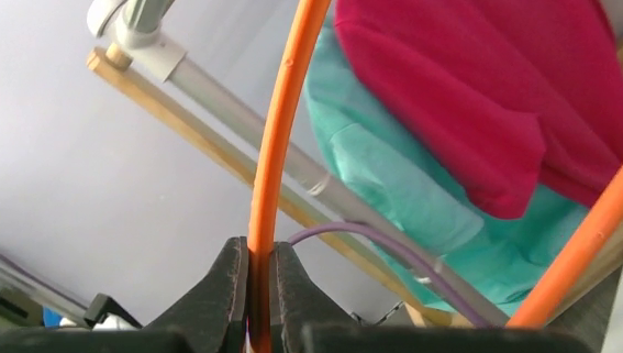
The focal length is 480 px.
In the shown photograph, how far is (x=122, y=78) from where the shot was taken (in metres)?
0.495

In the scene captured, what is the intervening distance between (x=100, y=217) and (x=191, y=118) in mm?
329

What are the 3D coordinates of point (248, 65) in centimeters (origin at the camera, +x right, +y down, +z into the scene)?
(-9.1, -15.9, 68.2)

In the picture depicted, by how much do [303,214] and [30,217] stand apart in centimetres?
48.4

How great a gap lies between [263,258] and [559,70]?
20.35 inches

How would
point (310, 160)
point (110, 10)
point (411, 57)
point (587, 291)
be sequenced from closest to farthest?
point (110, 10), point (310, 160), point (411, 57), point (587, 291)

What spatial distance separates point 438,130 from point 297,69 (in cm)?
32.8

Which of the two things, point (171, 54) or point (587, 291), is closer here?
point (171, 54)

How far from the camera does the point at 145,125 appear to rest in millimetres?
705

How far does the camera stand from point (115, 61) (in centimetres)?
49.9

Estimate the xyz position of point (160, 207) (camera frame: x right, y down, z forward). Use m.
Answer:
(-0.249, 0.051, 0.764)

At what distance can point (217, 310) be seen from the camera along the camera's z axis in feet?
0.277

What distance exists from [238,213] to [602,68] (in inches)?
20.80

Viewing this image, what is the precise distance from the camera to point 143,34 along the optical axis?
281 millimetres

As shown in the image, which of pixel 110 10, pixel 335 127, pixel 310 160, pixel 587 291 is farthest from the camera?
pixel 587 291

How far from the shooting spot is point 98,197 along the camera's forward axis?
74.5 centimetres

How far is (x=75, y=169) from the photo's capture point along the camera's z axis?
28.45 inches

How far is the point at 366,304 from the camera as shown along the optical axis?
86.1cm

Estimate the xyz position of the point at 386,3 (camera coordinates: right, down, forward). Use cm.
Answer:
(6.3, -14.8, 42.1)

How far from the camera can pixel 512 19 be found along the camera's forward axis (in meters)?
0.510

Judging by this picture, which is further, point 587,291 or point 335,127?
point 587,291

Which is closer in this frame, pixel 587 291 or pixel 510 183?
pixel 510 183

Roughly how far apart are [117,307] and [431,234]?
335 millimetres
